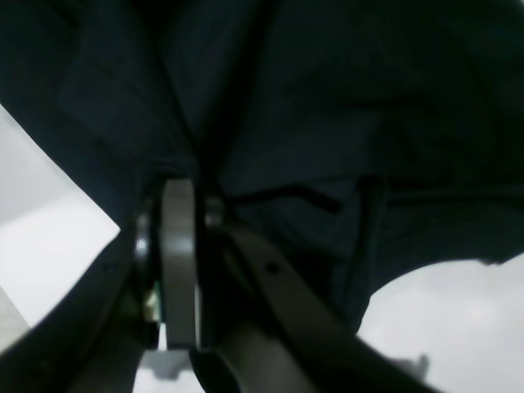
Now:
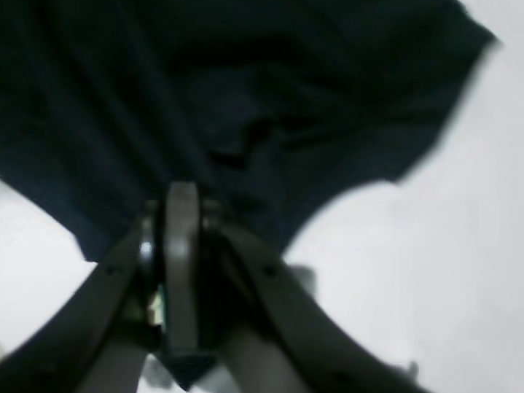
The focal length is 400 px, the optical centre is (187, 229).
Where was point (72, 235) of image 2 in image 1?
hidden
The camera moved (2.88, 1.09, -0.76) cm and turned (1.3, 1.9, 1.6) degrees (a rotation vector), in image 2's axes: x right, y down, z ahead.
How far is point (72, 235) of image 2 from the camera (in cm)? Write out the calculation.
Match in image 1: hidden, so can't triangulate
Depth: about 26.3 cm
